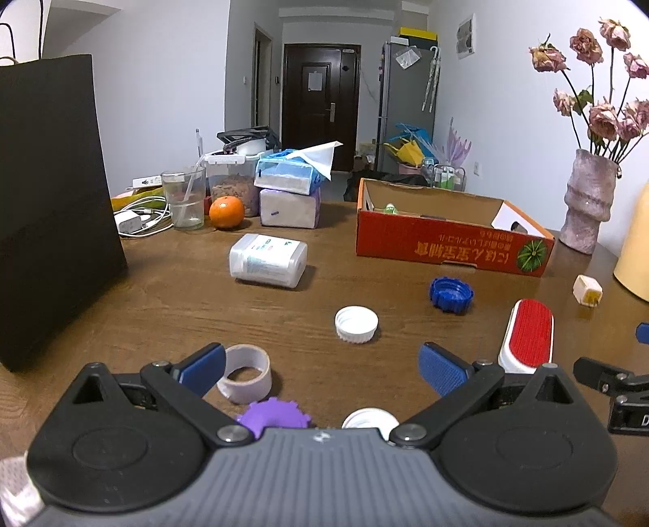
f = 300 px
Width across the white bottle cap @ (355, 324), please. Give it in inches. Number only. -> 1.6
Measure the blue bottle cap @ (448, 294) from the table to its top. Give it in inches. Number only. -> 0.8
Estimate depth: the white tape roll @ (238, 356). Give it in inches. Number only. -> 9.4
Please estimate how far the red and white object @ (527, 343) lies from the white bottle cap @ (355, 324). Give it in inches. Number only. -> 6.9
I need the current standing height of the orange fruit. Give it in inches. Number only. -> 1.9
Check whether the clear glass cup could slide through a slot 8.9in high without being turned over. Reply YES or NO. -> YES
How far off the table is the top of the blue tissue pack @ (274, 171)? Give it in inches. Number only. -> 4.6
